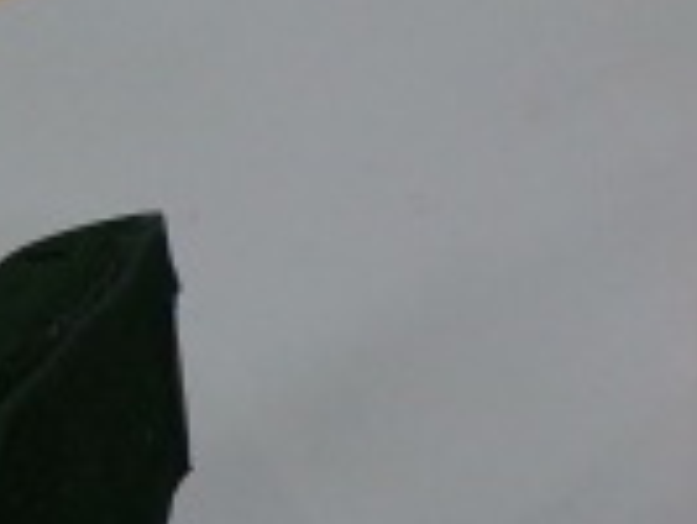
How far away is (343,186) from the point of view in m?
0.343

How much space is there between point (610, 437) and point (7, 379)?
0.773ft

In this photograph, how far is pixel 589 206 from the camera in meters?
0.340

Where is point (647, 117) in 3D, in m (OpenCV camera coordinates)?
(0.098, -0.047, 0.363)

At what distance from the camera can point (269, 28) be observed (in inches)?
15.04

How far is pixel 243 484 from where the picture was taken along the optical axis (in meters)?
0.284

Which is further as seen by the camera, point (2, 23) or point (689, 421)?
point (2, 23)

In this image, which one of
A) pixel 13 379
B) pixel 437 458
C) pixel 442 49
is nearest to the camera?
pixel 13 379

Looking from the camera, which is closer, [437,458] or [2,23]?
[437,458]

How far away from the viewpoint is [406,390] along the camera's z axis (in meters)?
0.301

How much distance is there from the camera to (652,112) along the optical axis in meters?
0.365

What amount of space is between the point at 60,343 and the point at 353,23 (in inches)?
12.41

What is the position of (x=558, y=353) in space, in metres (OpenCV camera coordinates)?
(0.058, 0.025, 0.308)

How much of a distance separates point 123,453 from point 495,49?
308mm

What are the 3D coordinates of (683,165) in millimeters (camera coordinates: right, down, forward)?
(107, -31, 351)

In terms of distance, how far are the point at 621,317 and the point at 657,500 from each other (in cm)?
5.7

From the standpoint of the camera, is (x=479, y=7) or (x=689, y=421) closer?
(x=689, y=421)

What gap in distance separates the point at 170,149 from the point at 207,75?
1.28 inches

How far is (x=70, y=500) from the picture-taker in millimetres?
84

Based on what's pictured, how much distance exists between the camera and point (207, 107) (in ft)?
1.184

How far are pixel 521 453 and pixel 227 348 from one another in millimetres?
81

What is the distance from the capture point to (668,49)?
383mm

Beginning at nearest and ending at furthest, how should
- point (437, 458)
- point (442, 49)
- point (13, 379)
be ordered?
point (13, 379)
point (437, 458)
point (442, 49)
